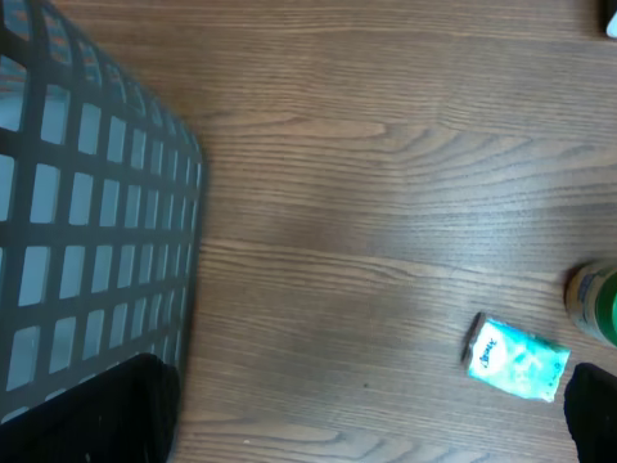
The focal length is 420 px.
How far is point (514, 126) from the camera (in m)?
0.376
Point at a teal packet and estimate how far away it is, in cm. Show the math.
Position in the image: (513, 360)
Endpoints: (468, 341), (559, 380)
Size in pixels = √((559 - 468)² + (380 - 341)²) = 99 px
Physical size ≈ 7.8 cm
Distance = focal length × physical size / size in pixels = 420 × 7.8 / 99 = 33.1 cm
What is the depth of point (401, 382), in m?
0.378
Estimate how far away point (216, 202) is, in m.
0.396
